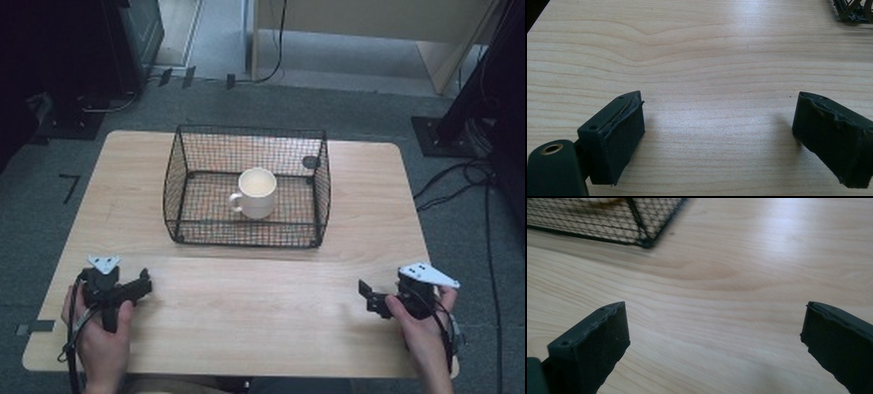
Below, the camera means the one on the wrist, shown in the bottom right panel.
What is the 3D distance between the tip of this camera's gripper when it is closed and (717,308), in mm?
45

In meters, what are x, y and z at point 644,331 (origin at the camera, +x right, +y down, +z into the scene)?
(-0.048, 0.031, 0.152)

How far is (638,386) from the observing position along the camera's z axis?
0.420ft

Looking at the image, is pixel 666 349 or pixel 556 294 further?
pixel 556 294

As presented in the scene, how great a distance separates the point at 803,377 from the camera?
119 millimetres

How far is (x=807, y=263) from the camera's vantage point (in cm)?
17.3

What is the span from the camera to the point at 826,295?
15.1 cm

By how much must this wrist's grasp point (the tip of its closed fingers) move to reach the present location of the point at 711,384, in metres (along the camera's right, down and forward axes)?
(-0.001, 0.056, 0.011)

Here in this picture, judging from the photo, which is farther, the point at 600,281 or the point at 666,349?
the point at 600,281

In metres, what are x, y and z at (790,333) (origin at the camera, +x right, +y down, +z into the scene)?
(0.071, 0.030, 0.137)

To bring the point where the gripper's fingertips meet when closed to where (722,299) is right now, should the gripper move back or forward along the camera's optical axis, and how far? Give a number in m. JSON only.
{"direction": "forward", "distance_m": 0.049}

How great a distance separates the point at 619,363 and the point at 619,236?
167 mm

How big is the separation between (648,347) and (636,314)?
0.112 feet

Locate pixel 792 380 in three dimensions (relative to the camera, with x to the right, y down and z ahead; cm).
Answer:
(6.3, 5.7, 11.9)

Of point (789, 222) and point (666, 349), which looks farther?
point (789, 222)

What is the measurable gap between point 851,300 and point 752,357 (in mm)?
98

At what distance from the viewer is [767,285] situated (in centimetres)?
16.5

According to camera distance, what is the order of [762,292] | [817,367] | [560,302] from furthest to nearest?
1. [560,302]
2. [762,292]
3. [817,367]

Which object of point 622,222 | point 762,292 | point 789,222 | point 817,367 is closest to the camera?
point 817,367

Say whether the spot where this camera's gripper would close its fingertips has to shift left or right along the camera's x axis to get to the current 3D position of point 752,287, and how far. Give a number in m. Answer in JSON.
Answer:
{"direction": "right", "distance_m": 0.040}

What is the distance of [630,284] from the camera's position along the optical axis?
184mm

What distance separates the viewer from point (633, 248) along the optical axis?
217mm

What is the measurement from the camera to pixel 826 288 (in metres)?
0.155

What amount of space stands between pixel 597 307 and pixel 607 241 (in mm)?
99

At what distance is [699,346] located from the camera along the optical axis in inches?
5.50

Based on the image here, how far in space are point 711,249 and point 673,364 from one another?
12.7cm

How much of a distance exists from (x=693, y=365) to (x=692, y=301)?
0.057 m
